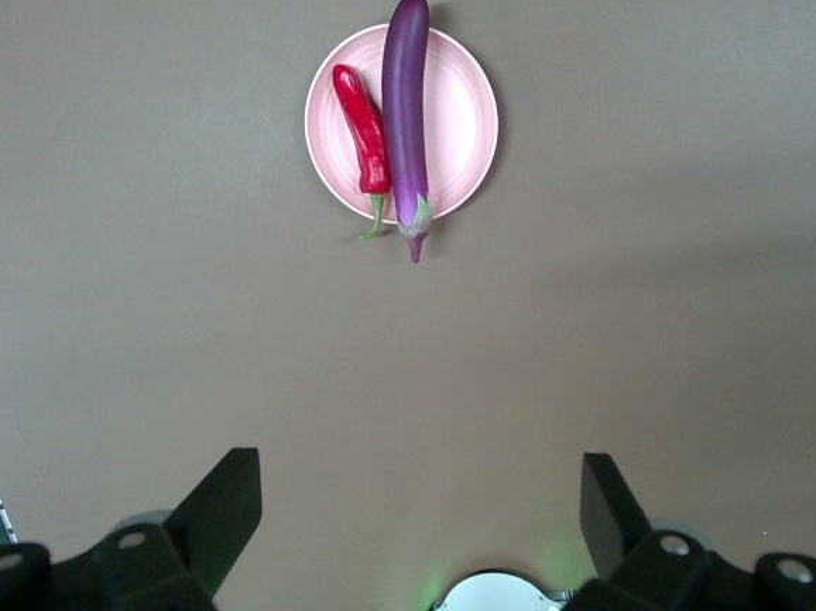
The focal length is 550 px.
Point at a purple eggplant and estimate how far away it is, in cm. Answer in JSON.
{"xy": [410, 26], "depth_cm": 48.8}
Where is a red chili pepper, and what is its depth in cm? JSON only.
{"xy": [364, 123], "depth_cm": 54.2}
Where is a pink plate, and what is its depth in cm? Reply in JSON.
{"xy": [459, 102], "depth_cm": 56.2}
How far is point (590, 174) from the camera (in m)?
0.575
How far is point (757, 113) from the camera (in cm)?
54.8
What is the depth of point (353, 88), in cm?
54.1
